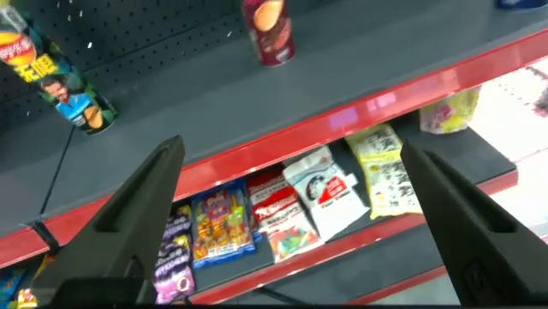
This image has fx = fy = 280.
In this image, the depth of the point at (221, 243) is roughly 71 centimetres.
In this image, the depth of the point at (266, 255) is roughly 69 centimetres.
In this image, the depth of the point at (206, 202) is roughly 79 centimetres.
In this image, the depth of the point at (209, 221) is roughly 75 centimetres.
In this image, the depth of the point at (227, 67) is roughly 50 centimetres.
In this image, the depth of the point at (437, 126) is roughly 77 centimetres.
